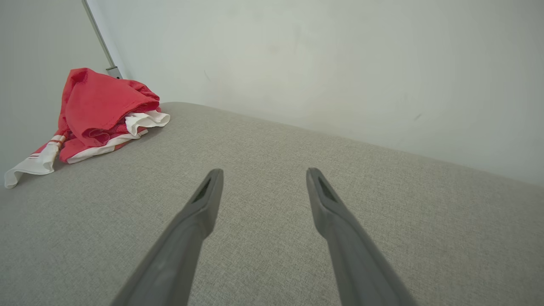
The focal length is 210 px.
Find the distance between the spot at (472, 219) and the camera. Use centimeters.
19.4 centimeters
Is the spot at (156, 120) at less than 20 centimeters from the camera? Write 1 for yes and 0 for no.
0
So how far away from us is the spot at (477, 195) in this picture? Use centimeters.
22.0 centimeters
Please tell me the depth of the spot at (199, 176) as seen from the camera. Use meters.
0.260 meters
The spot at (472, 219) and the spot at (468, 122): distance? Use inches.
9.4 inches
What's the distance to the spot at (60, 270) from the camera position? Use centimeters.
18.4 centimeters
